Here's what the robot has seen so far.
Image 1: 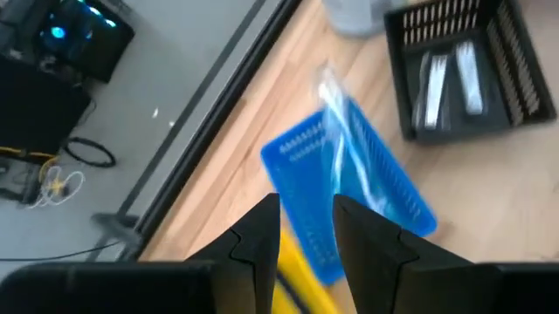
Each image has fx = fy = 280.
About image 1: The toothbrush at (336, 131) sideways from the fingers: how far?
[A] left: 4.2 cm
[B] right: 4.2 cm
[B] right: 4.2 cm
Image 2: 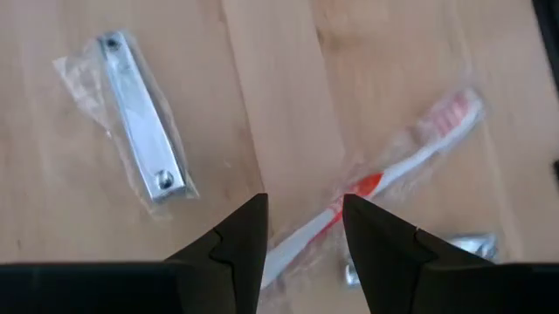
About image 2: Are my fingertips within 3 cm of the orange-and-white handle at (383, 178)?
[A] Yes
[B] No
[B] No
